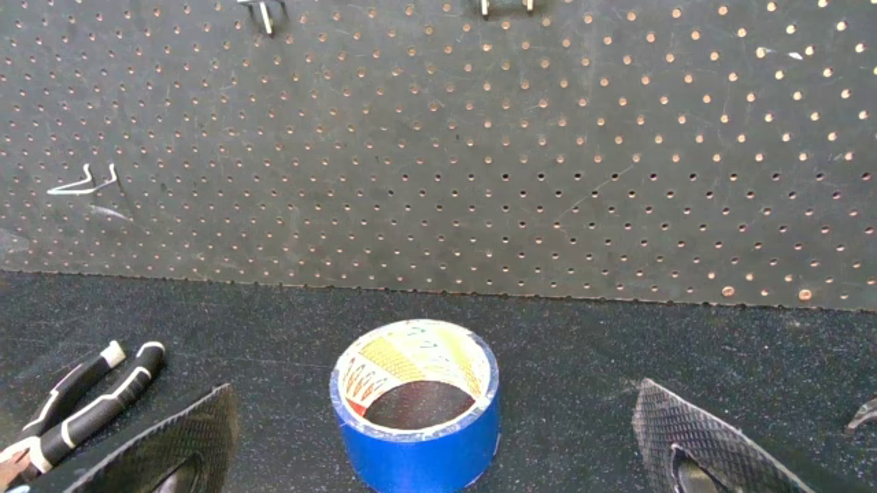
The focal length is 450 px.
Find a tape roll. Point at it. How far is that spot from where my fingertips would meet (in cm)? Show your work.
Where the fingertips would meet: at (437, 388), depth ≈ 9.9 cm
Tape roll: at (409, 458), depth ≈ 21.1 cm
Forward = object depth − fingertip depth = 21.1 − 9.9 = 11.2 cm
Right of the fingertips ≈ -1.3 cm
Down from the fingertips ≈ 6.7 cm
Distance = √(forward² + right² + down²) = √(11.2² + (-1.3)² + 6.7²) = 13.1 cm
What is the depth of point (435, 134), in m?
0.33
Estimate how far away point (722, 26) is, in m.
0.27
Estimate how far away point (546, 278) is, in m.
0.36
